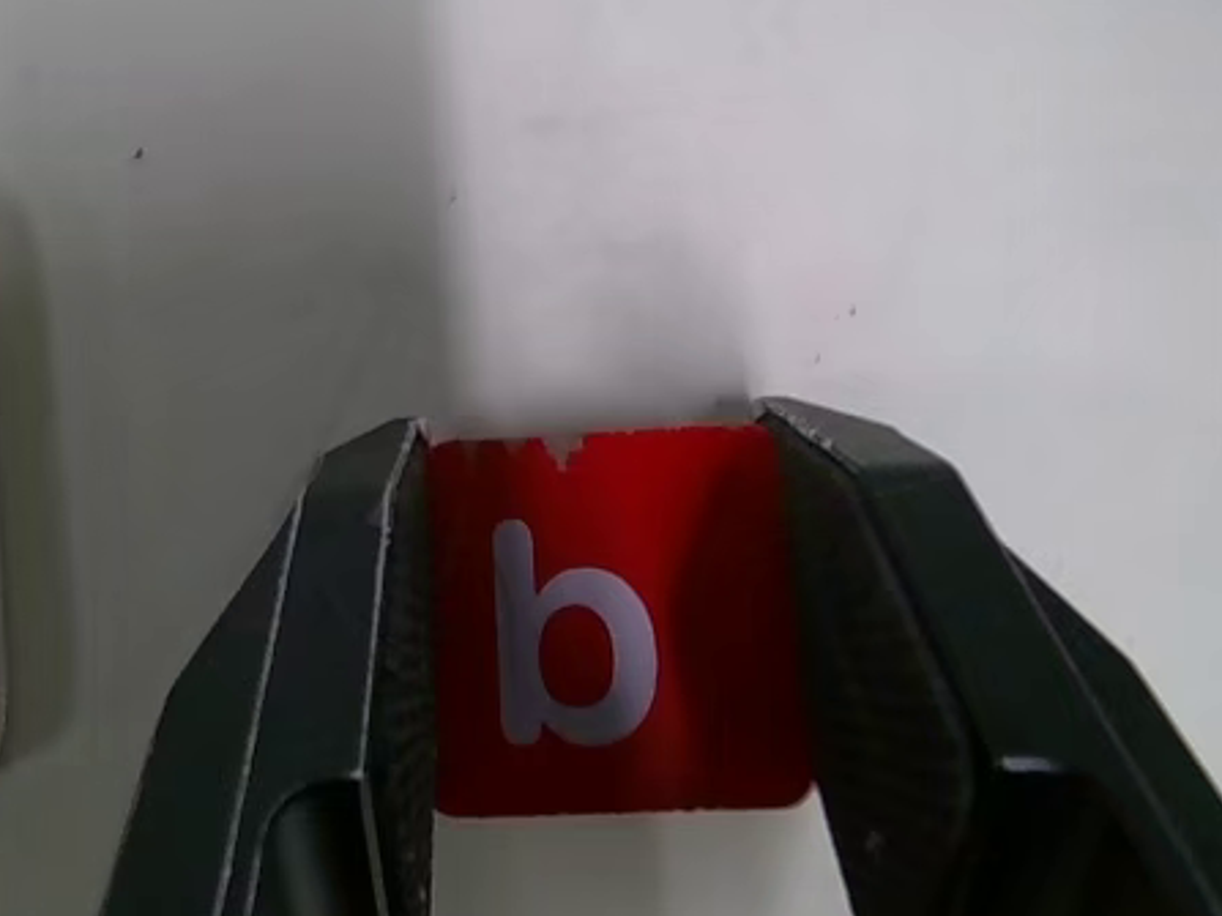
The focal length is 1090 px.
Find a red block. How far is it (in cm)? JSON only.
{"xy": [616, 597], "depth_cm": 9.0}
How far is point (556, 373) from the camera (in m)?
0.11
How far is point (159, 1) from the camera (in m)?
0.12
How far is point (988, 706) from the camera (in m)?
0.06
